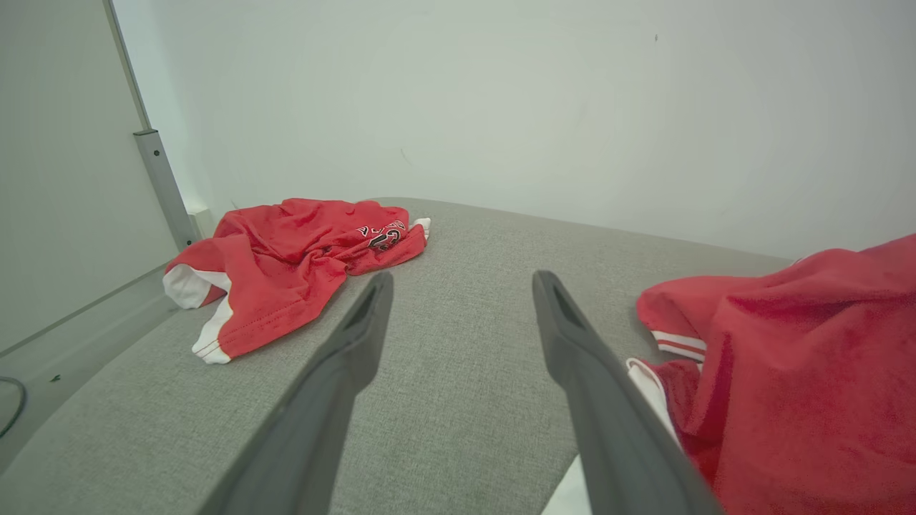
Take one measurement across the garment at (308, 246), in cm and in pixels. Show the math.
Real size: about 22.6 cm
Edge pixels: (187, 308), (388, 206)
Apparent size = sqrt((388 - 187)^2 + (308 - 206)^2) = 225 px
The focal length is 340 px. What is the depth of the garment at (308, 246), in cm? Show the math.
Distance from the camera = focal length * real size / apparent size = 340 * 22.6 / 225 = 34.2 cm
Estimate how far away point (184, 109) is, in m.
0.753
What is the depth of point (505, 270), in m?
0.345
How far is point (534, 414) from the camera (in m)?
0.216
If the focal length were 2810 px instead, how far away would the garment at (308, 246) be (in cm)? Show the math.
Distance from the camera = focal length * real size / apparent size = 2810 * 22.6 / 225 = 282.2 cm
